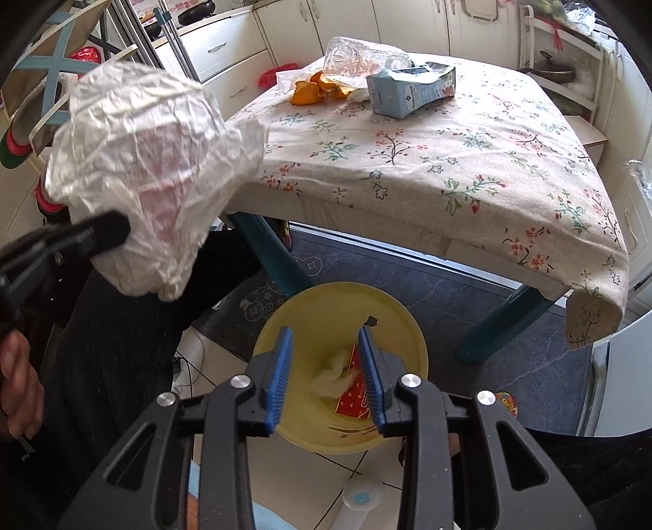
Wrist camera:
Is there a yellow bin in view? Write 1 for yes and 0 for no.
Answer:
1
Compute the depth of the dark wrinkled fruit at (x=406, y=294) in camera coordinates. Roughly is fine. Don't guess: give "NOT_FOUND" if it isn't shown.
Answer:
NOT_FOUND
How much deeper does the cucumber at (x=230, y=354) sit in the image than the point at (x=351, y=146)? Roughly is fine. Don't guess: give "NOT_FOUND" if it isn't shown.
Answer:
NOT_FOUND
is the point at (x=522, y=327) nearer to camera compared to the point at (x=461, y=315)
Write 1 for yes and 0 for no.
Answer:
1
